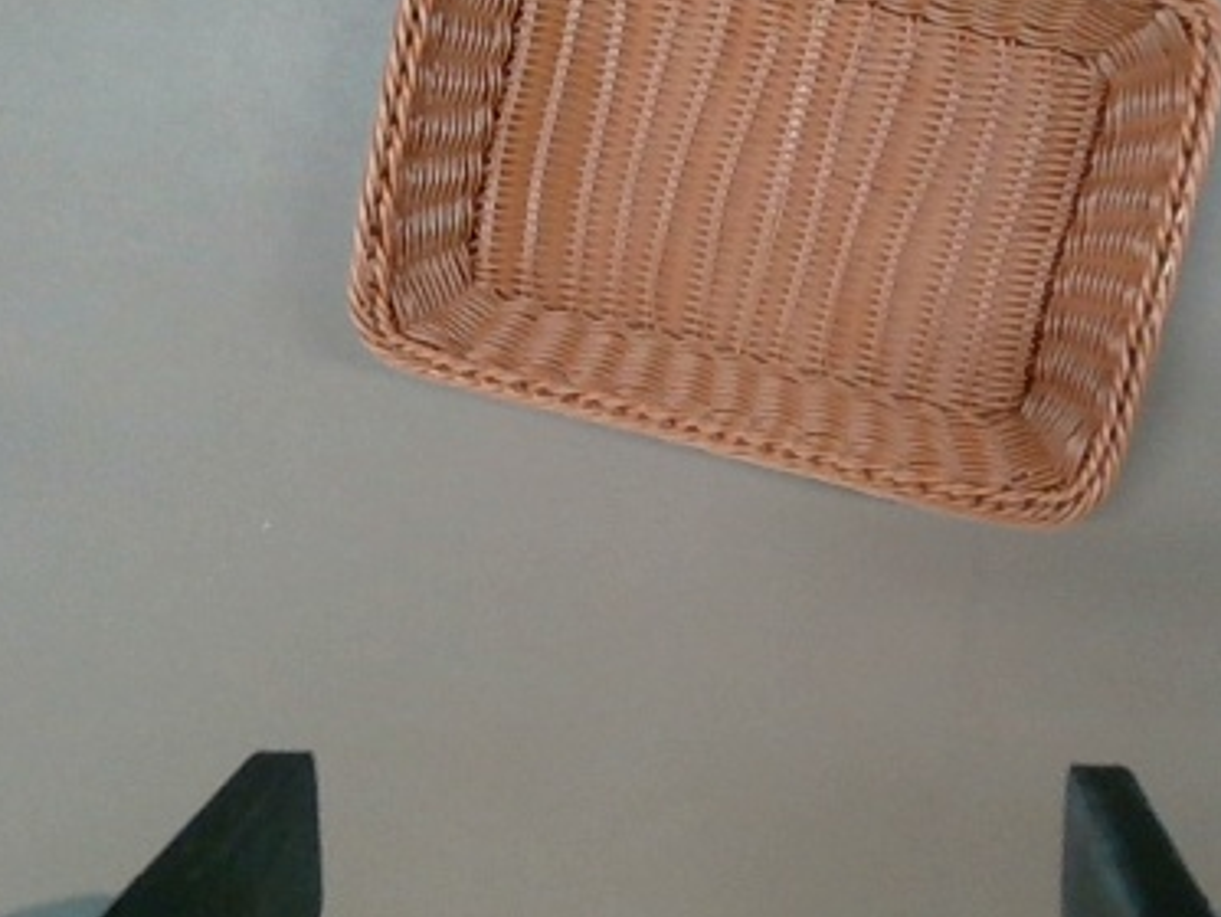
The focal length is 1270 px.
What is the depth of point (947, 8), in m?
0.573
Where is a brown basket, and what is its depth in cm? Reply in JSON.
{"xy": [787, 168], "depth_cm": 59.7}
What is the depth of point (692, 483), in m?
0.621
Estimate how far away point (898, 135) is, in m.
0.593
